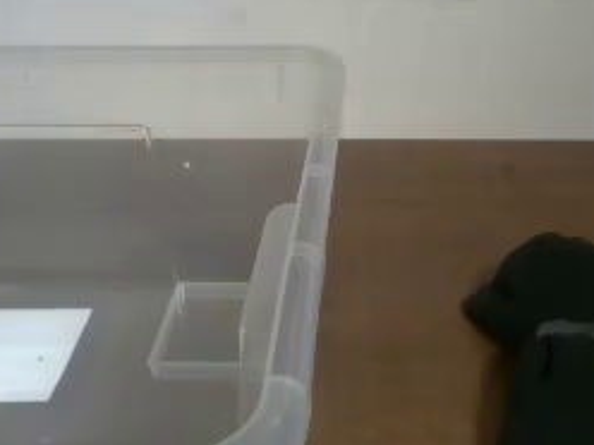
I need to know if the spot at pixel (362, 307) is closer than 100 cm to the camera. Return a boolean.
True
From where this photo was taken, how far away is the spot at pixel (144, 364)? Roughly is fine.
About 38 cm
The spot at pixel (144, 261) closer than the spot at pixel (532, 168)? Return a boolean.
True
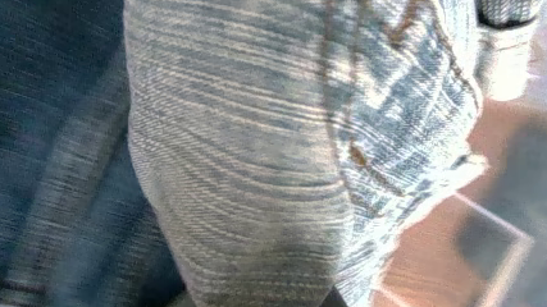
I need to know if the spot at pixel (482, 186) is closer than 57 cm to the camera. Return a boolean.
True
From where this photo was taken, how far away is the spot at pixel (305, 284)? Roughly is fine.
About 8 cm
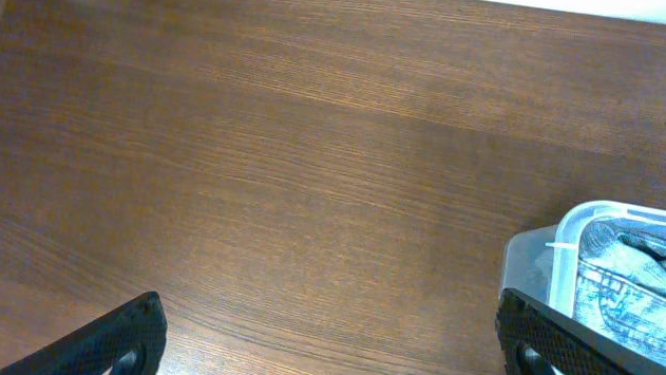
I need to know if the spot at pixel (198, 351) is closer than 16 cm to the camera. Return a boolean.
False
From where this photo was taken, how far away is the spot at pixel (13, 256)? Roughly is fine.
About 40 cm
